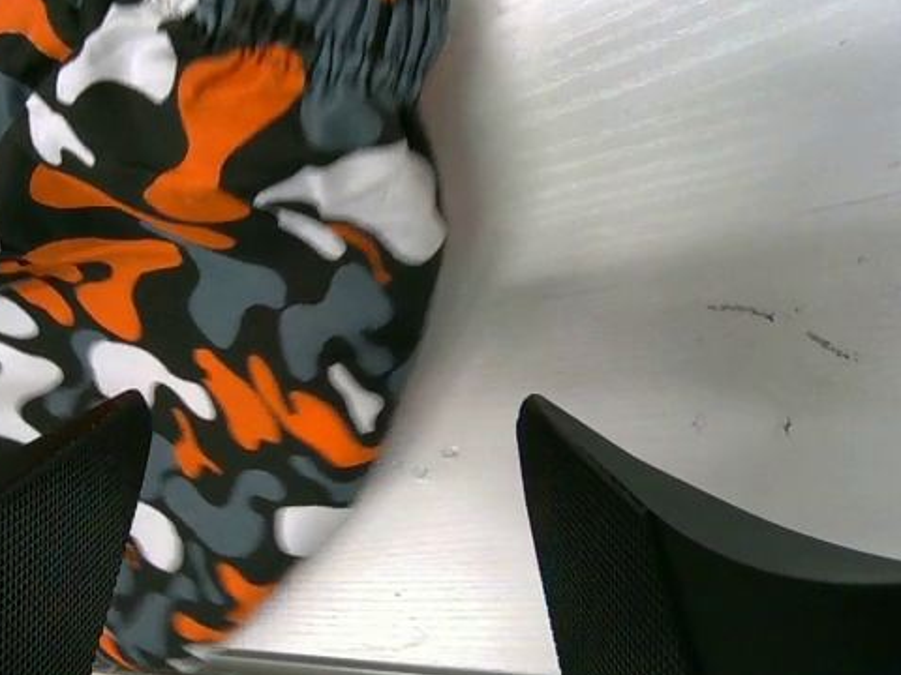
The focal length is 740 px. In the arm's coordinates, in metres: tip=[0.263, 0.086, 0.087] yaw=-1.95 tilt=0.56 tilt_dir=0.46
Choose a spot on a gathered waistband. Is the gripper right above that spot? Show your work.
Gathered waistband: at (335, 30)
Where the gripper would land: (421, 297)
Error right in the picture ≈ -0.018 m
Error up in the picture ≈ 0.065 m
Picture right, in the arm's axes = (cos(yaw), sin(yaw)) = (cos(-1.95), sin(-1.95)) = (-0.370, -0.929)
Picture up, in the arm's axes = (-sin(yaw), cos(yaw)) = (0.929, -0.370)
Move = error right * picture right + error up * picture up = -0.018 * (-0.370, -0.929) + 0.065 * (0.929, -0.370) = (0.067, -0.007) m
Goal = tip + move = (0.263, 0.086) + (0.067, -0.007) = (0.330, 0.079) m
Distance to move = sqrt(0.067^2 + (-0.007)^2) = 0.067 m
Lined up (within 0.02 m)? 0.067 >= 0.02, so no
